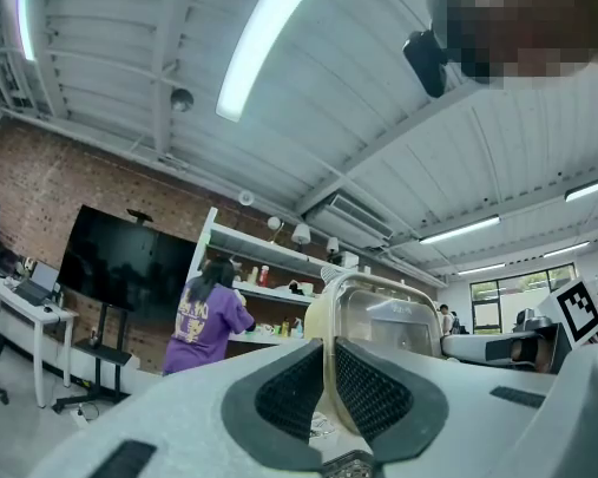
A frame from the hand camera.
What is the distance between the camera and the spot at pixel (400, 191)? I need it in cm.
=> 201.1 cm
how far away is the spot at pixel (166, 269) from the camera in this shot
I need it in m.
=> 1.315 m
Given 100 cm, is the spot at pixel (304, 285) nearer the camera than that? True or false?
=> false
